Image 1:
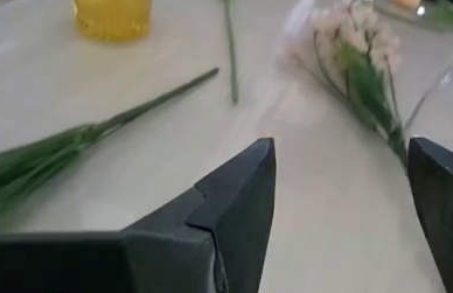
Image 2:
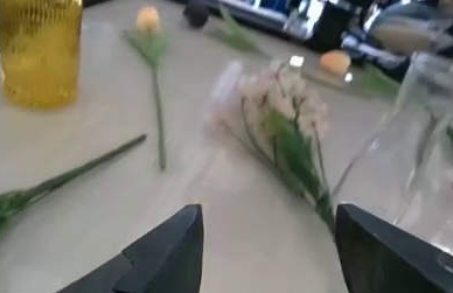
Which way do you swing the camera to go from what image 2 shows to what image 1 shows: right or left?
left

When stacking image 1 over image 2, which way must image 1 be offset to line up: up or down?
down

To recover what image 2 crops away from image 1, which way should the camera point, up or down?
down

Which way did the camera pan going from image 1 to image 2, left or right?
right

